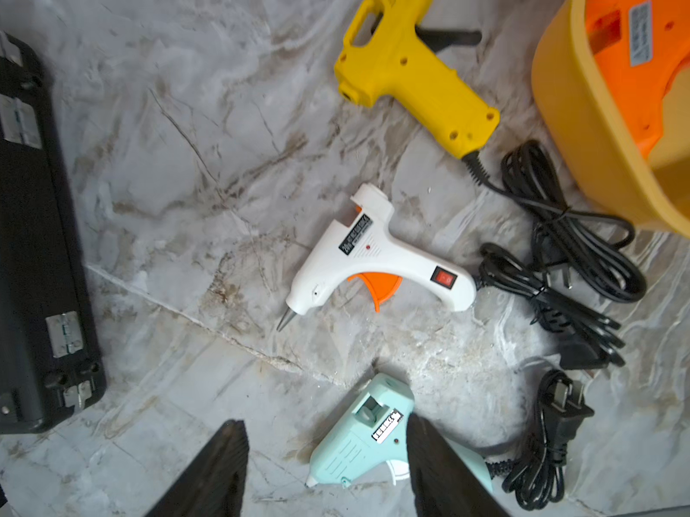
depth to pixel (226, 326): 10 in
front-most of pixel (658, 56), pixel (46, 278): Pixel (658, 56)
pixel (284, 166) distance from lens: 9 in
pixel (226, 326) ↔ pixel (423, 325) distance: 7 in
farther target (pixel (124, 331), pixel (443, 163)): Pixel (124, 331)
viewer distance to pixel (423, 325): 9 in
